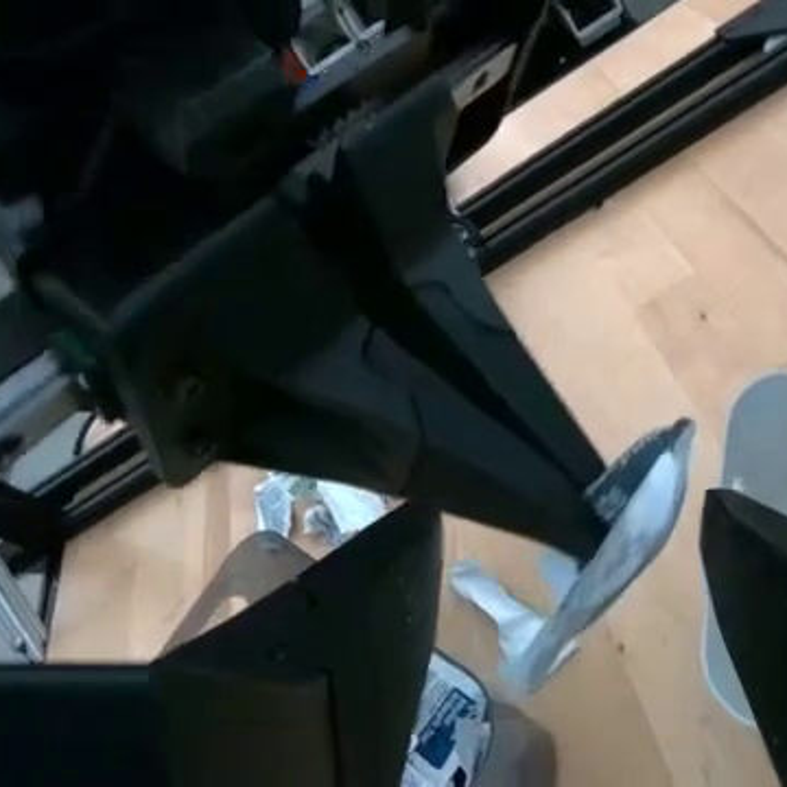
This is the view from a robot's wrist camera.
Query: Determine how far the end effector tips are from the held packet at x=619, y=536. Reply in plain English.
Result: The distance separating the held packet at x=619, y=536 from the fingertips is 8 millimetres.
